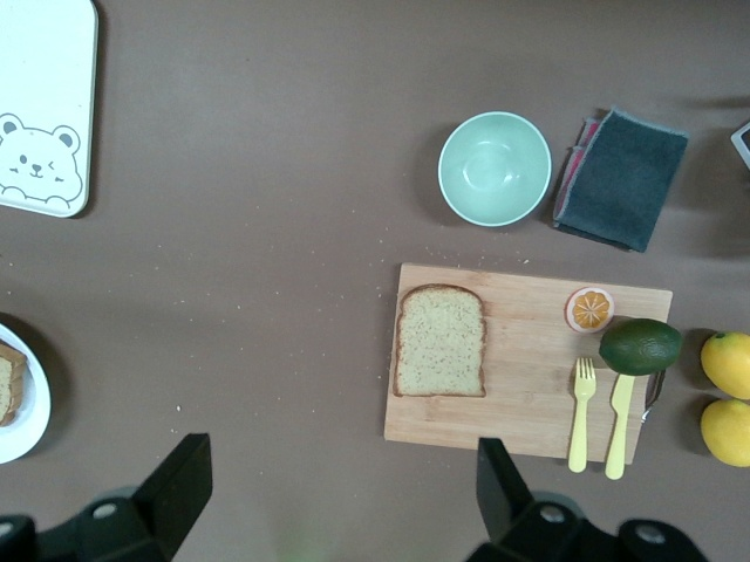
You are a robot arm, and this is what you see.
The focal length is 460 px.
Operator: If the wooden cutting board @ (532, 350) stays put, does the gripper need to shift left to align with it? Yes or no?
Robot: no
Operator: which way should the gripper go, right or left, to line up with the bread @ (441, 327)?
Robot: right
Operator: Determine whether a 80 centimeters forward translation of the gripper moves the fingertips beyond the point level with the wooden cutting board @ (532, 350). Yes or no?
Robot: yes
